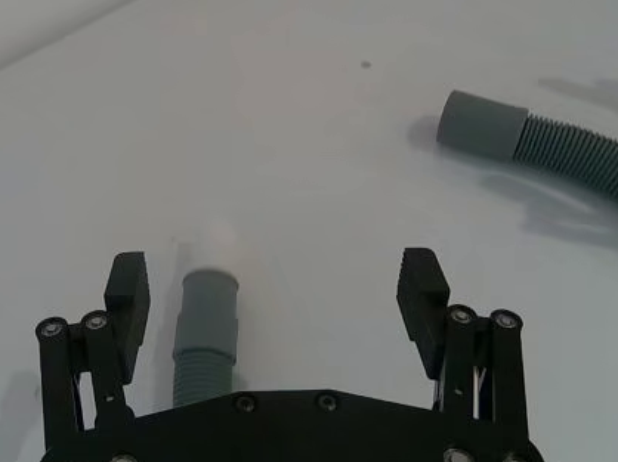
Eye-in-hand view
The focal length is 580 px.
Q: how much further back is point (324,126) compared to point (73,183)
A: 1.6 in
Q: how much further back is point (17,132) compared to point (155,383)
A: 2.3 in
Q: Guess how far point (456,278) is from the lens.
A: 10.5 in
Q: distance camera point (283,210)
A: 10.9 in
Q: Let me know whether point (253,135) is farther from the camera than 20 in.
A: no
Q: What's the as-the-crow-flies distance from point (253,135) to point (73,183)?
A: 3.7 in
